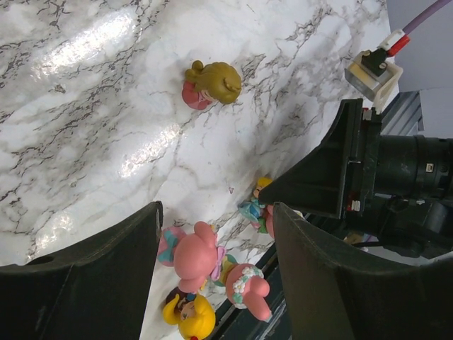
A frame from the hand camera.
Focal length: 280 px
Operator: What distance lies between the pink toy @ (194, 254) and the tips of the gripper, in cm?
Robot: 9.6
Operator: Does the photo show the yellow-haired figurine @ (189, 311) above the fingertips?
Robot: no
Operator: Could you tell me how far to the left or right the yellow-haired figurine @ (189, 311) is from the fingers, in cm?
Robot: 2.9 to the left
